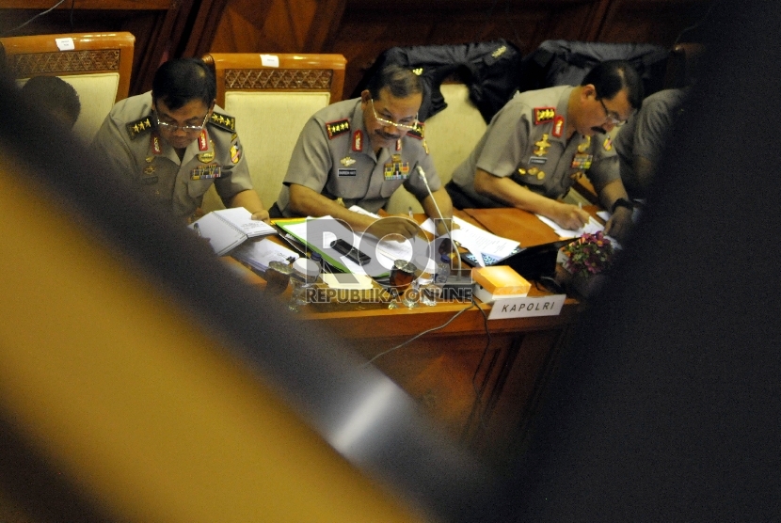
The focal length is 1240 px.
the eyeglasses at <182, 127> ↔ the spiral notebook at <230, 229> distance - 0.68 metres.
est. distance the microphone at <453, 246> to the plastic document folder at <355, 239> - 0.35 metres.
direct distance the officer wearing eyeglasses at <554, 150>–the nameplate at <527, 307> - 1.23 metres.
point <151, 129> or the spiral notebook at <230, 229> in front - The spiral notebook at <230, 229>.
